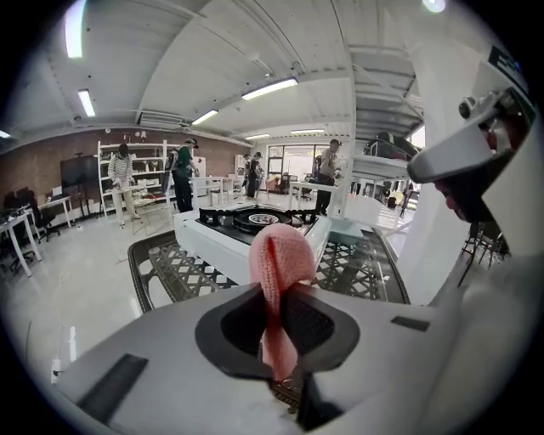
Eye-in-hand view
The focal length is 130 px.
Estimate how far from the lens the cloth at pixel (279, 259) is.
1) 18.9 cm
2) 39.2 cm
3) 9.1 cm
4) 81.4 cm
3
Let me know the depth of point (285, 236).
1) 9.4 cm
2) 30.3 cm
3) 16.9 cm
1
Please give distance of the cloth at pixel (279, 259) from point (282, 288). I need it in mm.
23 mm
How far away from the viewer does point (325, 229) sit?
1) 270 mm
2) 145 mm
1
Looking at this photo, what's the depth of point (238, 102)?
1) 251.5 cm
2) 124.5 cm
1
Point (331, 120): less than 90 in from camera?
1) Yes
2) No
2
